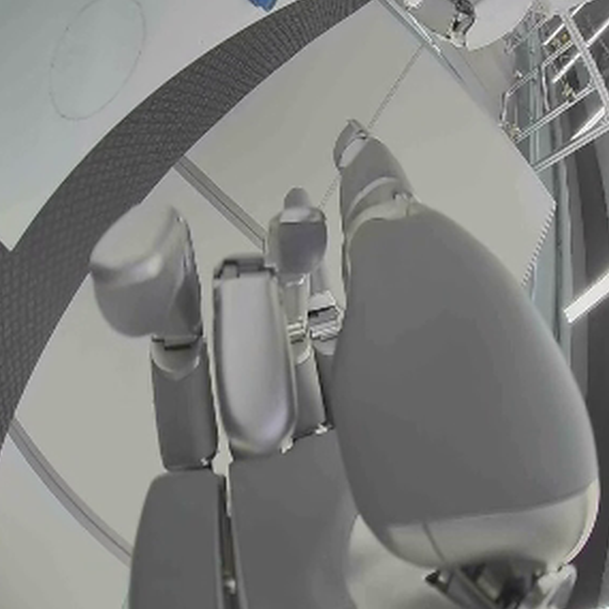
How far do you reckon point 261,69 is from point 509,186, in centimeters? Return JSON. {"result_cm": 124.9}
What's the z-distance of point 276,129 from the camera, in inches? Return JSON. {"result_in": 39.1}
